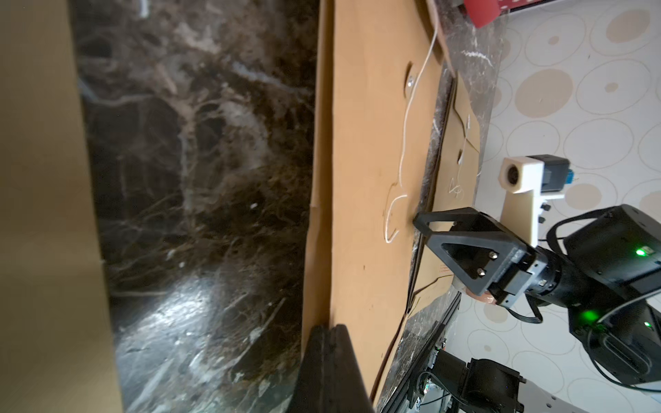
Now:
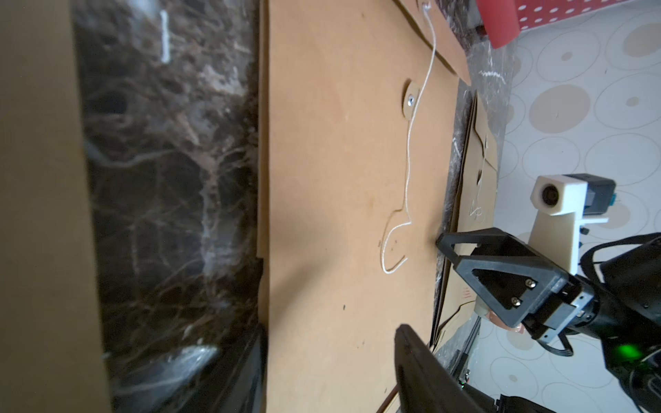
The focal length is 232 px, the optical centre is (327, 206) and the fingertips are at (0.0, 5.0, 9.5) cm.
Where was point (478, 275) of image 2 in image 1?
[449, 249]
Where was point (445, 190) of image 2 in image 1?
[424, 167]
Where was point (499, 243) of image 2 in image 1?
[471, 221]
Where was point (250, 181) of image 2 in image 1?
[224, 131]
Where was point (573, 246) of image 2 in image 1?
[533, 221]
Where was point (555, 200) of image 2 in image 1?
[516, 178]
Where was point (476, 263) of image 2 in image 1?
[444, 238]
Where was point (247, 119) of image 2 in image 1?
[220, 75]
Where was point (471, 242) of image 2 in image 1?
[445, 220]
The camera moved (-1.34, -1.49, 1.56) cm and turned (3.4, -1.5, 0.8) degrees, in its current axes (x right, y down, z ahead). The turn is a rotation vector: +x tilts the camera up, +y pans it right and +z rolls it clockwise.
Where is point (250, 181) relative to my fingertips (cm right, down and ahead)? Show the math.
In image 1: (224, 131)
Lens distortion: small, but non-square pixels can throw off triangulation
Estimated depth ≈ 8.8 cm
Right of the camera = (x - centre x) × depth / focal length = (250 - 327) × 8.8 / 232 = -2.9 cm
Down from the camera = (y - centre y) × depth / focal length = (181 - 206) × 8.8 / 232 = -0.9 cm
Offset = (right, down, depth) - fingertips = (-2.9, -0.9, 8.8) - (0.0, 5.0, 9.5) = (-2.9, -5.9, -0.7) cm
Would the fingertips close on that exact spot? no
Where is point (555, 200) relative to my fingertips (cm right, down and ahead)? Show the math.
In image 1: (516, 178)
Lens distortion: small
With the camera's turn undone = (516, 178) rotated by (-3.4, 1.5, -0.8) degrees = (525, 189)
Parallax in x = 525 - 555 = -30 px
Pixels from centre = 525 - 327 = 198 px
Depth = (focal length × move right - pixels from centre × move ahead) / parallax = (232 × (-1.34) - 198 × 1.56) / (-30) = (-310.88 - 308.88) / (-30) = -619.76 / (-30) = 20.7 cm
Right of the camera ≈ 20.5 cm
Down from the camera ≈ -0.6 cm
Offset = (right, down, depth) - fingertips = (20.5, -0.6, 20.7) - (0.0, 5.0, 9.5) = (20.5, -5.6, 11.2) cm
Would the fingertips close on that exact spot? no
